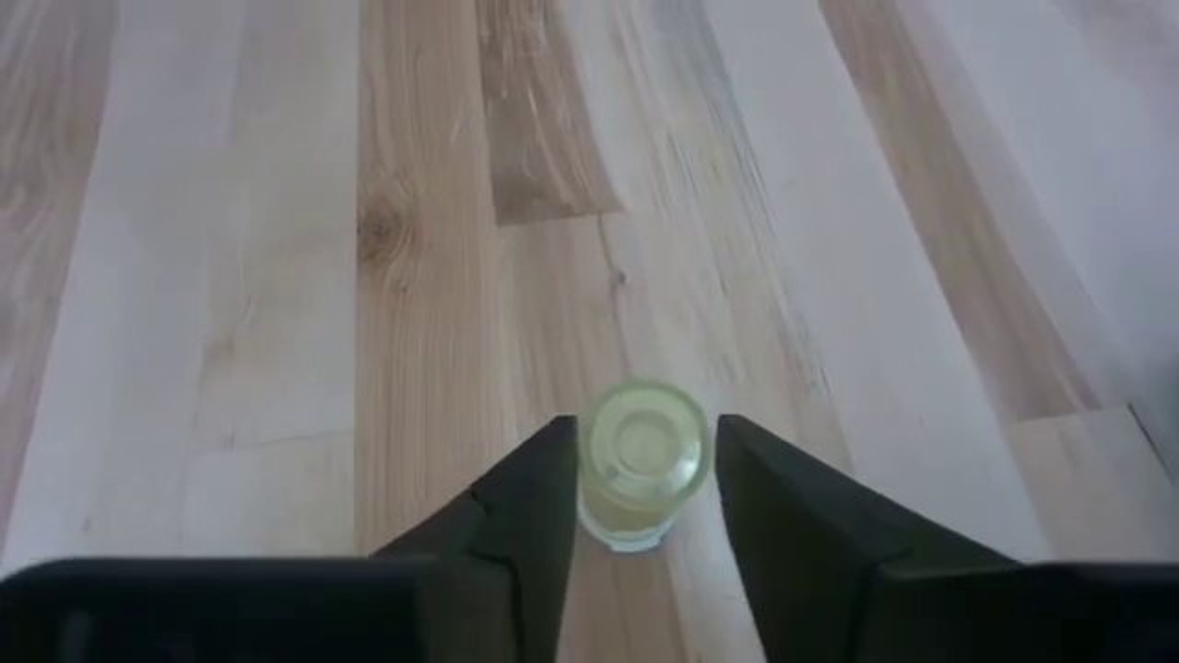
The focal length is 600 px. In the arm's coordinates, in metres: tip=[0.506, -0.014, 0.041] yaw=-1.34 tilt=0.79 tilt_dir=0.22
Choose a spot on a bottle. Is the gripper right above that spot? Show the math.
Bottle: at (640, 463)
Where the gripper would land: (649, 436)
Error right in the picture ≈ -0.002 m
Error up in the picture ≈ -0.006 m
Picture right, in the arm's axes = (cos(yaw), sin(yaw)) = (cos(-1.34), sin(-1.34)) = (0.229, -0.973)
Picture up, in the arm's axes = (-sin(yaw), cos(yaw)) = (0.973, 0.229)
Move = error right × picture right + error up × picture up = -0.002 × (0.229, -0.973) + (-0.006) × (0.973, 0.229) = (-0.006, 0.001) m
Target = tip + move = (0.506, -0.014) + (-0.006, 0.001) = (0.500, -0.013) m
Length of the move = √((-0.006)² + 0.001²) = 0.006 m
Lined up (within 0.02 m)? 0.006 < 0.02, so yes
